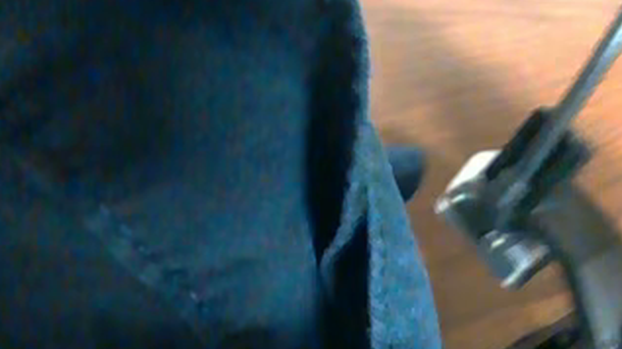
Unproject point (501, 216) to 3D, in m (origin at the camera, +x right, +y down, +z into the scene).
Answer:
(0.057, 0.012, 0.183)

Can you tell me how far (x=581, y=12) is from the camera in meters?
0.456

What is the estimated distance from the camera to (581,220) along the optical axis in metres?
0.180

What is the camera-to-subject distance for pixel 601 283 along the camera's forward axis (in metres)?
0.171

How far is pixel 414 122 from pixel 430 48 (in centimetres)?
6.0

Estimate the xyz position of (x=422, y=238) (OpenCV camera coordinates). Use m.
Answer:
(0.055, 0.031, 0.305)

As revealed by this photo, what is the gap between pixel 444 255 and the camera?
1.000 feet

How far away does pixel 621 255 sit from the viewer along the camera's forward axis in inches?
7.03

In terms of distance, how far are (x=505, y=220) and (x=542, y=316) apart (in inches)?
5.77

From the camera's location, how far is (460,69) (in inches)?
14.83

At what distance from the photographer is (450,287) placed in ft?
0.971

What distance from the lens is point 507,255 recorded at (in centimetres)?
18.5

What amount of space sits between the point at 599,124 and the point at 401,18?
0.483 ft

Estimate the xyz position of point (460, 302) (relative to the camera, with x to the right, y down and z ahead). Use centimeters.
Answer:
(7.1, 6.1, 29.3)

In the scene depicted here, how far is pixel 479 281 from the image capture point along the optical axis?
0.303 metres
